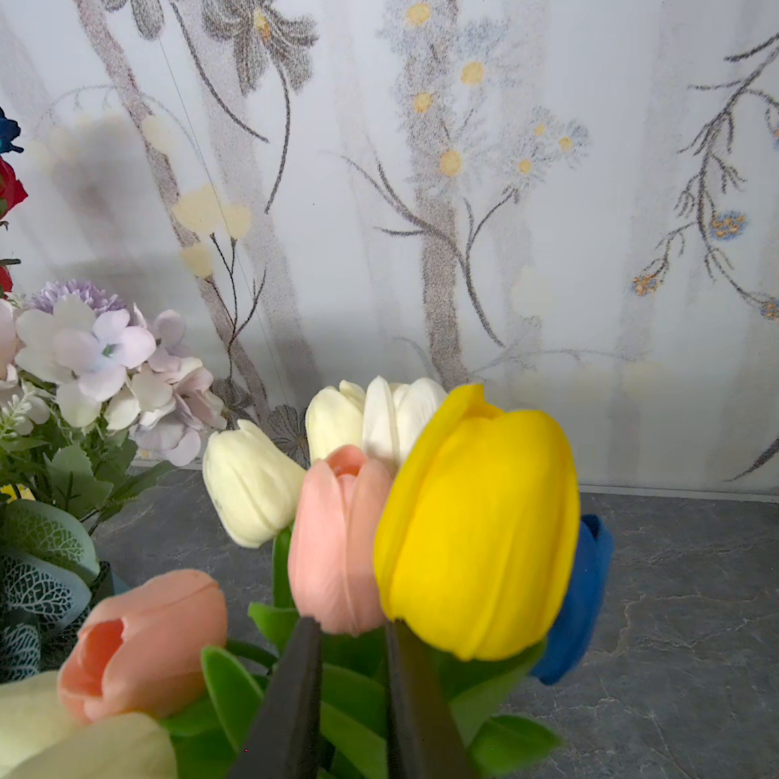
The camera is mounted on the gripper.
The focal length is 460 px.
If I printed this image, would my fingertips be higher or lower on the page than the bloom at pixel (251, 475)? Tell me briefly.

In the image, the fingertips appear lower than the bloom at pixel (251, 475).

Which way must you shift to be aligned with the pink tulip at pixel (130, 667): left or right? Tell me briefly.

I'm going with left.

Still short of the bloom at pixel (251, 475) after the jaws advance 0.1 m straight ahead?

No.

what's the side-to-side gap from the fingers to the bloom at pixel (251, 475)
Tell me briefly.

It comes to 0.032 m left.

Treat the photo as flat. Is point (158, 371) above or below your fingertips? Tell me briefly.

Point (158, 371) appears above the fingertips in the photo.

